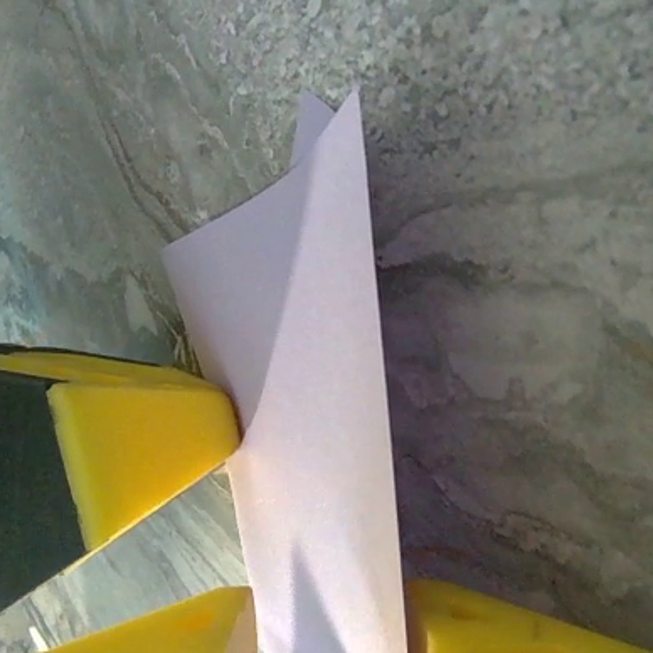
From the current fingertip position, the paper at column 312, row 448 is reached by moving 0.00 m left, 0.00 m up and 0.04 m forward.
